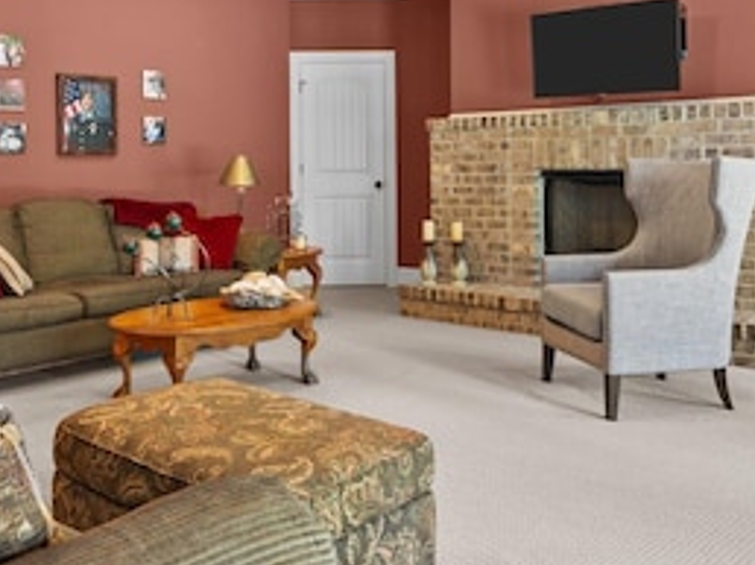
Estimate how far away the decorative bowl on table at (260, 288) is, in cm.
416.8
